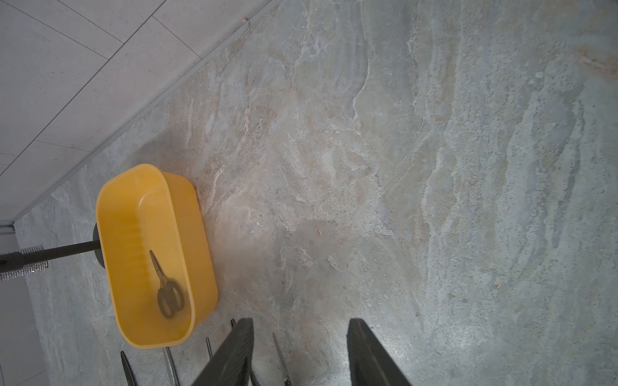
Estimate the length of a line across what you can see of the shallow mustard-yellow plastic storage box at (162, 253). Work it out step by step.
Actual size ≈ 17.6 cm
Edge pixels: (105, 266), (207, 244)
Apparent size = √((207 − 105)² + (266 − 244)²) = 104 px
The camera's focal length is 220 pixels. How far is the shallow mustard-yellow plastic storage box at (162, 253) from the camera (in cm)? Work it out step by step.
Depth = focal length × actual size ÷ apparent size = 220 × 17.6 ÷ 104 = 37.2 cm
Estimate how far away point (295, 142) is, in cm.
30.9
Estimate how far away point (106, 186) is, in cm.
34.9
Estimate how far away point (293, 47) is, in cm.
30.7
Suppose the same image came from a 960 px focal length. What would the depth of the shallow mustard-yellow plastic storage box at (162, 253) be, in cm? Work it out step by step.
Depth = focal length × actual size ÷ apparent size = 960 × 17.6 ÷ 104 = 162.5 cm
